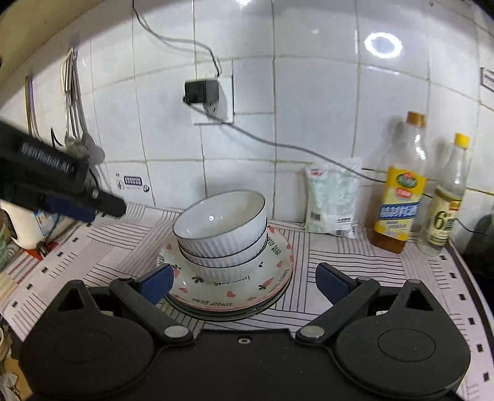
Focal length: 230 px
The white bag seen at (x=332, y=200) lies at a distance from the charger seen at (x=201, y=91) of about 29.7 cm.
Tip to tip, the white bag measures about 13.1 cm.
For the white bag versus the charger, closer to the camera is the charger.
